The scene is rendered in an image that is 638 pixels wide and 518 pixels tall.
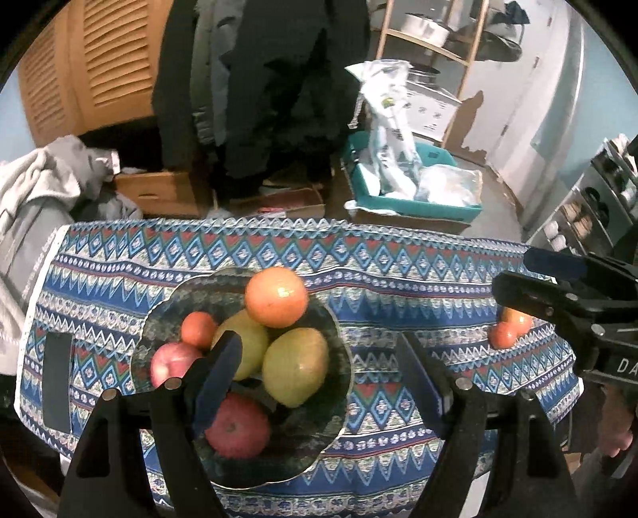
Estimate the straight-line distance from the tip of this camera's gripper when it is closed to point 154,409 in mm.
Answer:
92

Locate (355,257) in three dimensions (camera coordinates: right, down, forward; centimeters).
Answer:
(5.3, -1.6, 34.2)

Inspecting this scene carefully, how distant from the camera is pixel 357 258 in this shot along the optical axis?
1.122 ft

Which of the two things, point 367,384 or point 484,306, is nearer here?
point 367,384

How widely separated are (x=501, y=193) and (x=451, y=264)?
5.166 feet

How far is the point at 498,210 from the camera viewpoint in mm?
1207

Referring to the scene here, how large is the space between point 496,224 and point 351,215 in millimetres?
1126

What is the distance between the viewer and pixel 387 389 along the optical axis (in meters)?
0.253

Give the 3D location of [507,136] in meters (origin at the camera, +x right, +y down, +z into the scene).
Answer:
(1.432, -0.996, 1.214)

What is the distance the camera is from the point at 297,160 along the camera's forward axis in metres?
0.607

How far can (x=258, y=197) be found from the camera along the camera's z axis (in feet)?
2.514

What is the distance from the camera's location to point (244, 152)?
455 millimetres

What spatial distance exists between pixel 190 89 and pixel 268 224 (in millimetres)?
359

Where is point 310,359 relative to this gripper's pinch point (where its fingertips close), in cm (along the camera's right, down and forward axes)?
(-0.6, 5.1, 8.9)

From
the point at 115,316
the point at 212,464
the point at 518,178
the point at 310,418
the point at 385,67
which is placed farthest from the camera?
the point at 518,178

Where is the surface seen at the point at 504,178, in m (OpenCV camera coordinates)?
(1.443, -0.703, 1.386)

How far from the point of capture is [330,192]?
68.0 cm

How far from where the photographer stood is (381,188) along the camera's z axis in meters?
0.559

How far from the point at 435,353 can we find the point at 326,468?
0.210 metres

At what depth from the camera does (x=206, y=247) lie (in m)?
0.330

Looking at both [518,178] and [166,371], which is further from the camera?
[518,178]

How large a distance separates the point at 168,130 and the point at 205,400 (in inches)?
23.33

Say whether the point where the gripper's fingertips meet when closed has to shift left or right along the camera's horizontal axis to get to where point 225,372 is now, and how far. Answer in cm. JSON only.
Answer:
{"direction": "left", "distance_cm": 3.7}

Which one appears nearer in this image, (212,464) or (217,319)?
(212,464)

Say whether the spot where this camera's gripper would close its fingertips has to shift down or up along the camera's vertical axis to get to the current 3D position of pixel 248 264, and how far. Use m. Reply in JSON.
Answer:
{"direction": "up", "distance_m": 0.041}

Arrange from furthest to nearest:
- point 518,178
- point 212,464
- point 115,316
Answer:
point 518,178, point 115,316, point 212,464

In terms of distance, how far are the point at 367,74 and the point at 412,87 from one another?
0.280 meters
